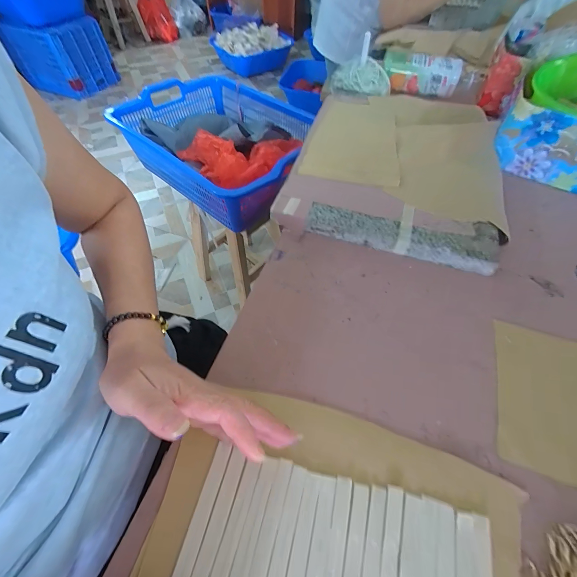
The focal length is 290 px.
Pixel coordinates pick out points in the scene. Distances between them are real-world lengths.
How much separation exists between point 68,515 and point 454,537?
0.30 m

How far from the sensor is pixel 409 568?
21.5cm

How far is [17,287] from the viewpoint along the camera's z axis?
0.584ft

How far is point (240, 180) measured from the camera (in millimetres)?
631

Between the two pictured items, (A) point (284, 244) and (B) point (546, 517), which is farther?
(A) point (284, 244)

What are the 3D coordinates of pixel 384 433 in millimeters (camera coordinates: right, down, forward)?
(90, 135, 267)

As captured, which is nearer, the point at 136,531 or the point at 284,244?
the point at 136,531

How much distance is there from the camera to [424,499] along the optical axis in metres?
0.24

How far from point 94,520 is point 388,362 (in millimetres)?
299

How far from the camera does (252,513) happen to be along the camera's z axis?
233mm

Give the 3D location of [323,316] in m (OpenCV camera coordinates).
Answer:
(0.041, 0.033, 0.333)

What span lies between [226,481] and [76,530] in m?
0.12

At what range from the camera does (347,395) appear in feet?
0.94

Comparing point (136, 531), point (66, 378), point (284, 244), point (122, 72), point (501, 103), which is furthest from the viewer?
point (122, 72)

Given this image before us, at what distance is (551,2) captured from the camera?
61.7 centimetres

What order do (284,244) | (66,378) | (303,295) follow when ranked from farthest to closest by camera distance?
(284,244) > (303,295) > (66,378)

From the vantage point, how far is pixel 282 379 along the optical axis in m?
0.29

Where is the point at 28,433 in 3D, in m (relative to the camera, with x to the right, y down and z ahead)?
(-0.167, 0.093, 0.184)

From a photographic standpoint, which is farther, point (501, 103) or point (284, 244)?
point (501, 103)

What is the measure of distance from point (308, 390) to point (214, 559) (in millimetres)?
147

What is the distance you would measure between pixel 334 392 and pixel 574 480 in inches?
8.44

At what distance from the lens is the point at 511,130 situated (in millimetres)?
451

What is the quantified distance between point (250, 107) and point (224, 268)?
60.7 centimetres
